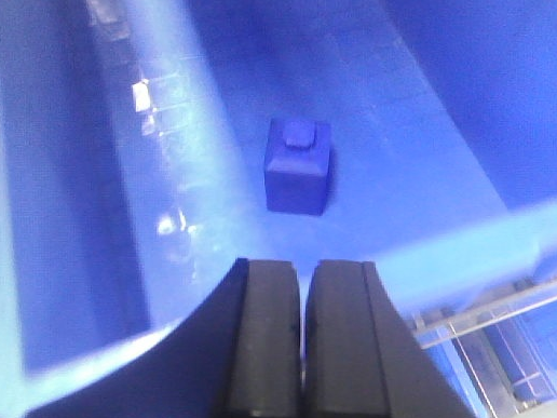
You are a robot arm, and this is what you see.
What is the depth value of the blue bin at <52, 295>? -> 27cm, roughly.
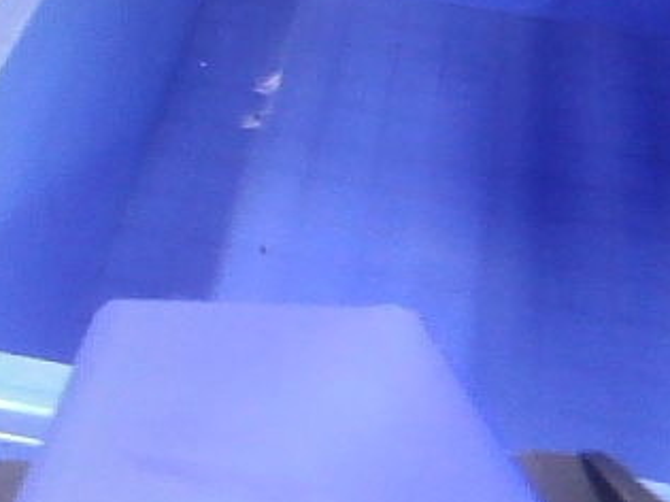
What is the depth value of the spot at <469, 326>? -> 50cm, roughly.
